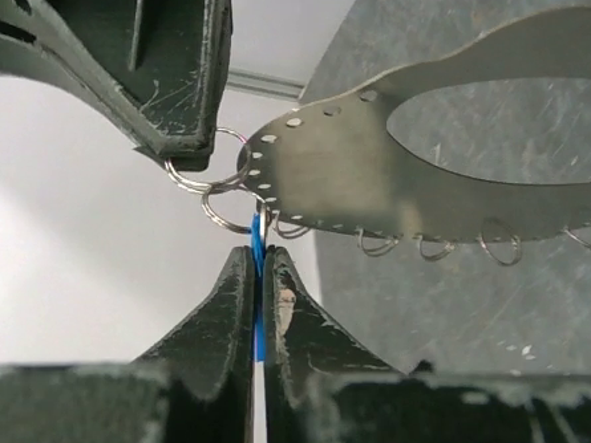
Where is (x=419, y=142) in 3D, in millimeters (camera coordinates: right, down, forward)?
(142, -92, 667)

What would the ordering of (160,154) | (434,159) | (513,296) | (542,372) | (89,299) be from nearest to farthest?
(160,154)
(542,372)
(513,296)
(434,159)
(89,299)

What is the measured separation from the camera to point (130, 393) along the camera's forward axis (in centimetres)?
3.3

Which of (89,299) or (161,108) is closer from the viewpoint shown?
(161,108)

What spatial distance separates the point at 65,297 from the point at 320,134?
717 mm

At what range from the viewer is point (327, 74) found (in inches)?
36.90

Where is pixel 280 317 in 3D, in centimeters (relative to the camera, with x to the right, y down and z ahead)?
(-0.3, 1.6, 10.0)

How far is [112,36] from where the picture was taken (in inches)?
6.79

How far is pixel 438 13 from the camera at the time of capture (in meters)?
0.654

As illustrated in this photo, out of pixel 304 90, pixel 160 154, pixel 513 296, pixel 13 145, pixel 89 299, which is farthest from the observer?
pixel 304 90

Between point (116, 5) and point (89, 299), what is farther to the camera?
point (89, 299)

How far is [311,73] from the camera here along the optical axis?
3.503 ft

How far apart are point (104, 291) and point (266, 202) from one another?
69.2 cm

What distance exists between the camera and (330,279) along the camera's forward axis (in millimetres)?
848

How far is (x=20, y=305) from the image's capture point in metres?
0.751

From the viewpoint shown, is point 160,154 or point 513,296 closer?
point 160,154

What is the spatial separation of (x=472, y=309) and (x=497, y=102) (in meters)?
0.198

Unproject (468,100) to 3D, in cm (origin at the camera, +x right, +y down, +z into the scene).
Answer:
(17.6, -12.5, 59.0)

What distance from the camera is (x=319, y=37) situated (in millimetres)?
985

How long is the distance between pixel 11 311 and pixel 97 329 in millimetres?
114

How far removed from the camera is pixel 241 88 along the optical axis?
1053 mm

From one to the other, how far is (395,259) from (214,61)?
55.1 centimetres

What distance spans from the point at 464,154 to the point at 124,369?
587 millimetres
